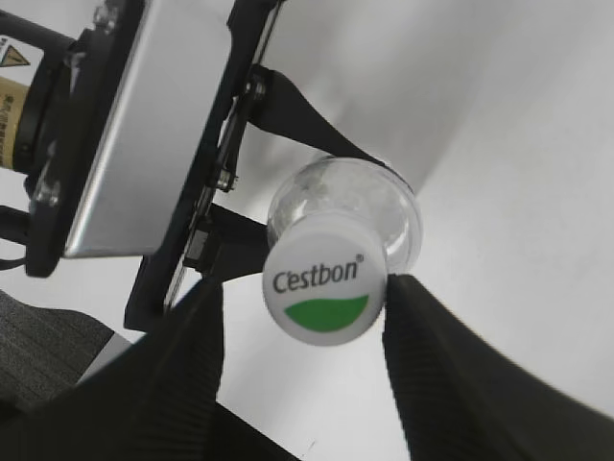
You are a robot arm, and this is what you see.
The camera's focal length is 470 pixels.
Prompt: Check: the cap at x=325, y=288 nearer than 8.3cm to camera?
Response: Nope

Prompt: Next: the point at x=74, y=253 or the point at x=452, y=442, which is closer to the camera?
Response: Going with the point at x=452, y=442.

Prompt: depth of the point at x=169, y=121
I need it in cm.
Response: 11.9cm from the camera.

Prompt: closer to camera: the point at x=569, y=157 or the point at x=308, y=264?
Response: The point at x=308, y=264 is nearer the lens.

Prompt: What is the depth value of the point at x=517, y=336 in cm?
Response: Depth: 28.3cm.

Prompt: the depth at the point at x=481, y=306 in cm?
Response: About 28.4cm.

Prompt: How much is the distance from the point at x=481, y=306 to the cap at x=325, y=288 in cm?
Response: About 20.0cm, straight-line.

